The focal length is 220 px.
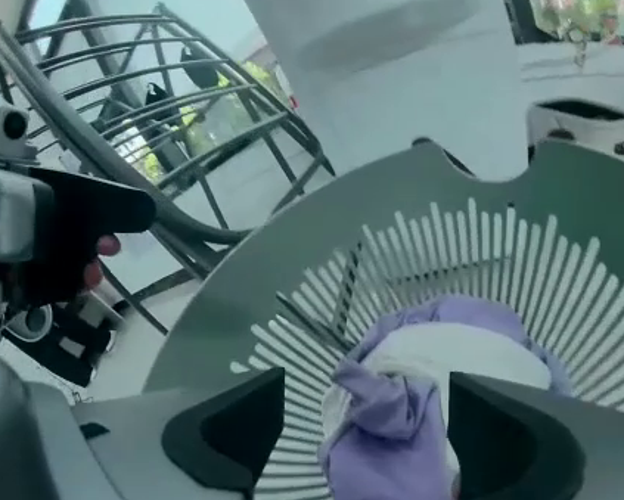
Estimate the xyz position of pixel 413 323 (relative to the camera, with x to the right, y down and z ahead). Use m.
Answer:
(0.127, 0.094, 0.252)

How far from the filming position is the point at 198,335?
0.173 metres

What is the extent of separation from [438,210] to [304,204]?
13.9 centimetres

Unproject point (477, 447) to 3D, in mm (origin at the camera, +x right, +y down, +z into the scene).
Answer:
(52, 68, 45)

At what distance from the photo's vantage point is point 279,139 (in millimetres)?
591

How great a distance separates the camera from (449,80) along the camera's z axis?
0.205 m

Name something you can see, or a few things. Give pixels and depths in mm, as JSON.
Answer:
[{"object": "purple garment", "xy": [393, 463], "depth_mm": 139}]

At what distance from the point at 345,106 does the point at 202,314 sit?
29.0cm

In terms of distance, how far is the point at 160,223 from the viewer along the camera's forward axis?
0.247 metres

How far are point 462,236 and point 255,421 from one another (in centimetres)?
24.2

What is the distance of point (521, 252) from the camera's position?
6.16 inches

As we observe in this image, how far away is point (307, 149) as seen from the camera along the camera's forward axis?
22.20 inches

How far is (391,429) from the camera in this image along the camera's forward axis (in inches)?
6.01

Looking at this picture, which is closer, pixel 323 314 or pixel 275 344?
pixel 275 344

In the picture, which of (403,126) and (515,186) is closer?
(515,186)

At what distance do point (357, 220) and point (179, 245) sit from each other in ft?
0.688

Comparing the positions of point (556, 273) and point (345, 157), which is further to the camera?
point (345, 157)

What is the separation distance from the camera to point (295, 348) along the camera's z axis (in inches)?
9.32
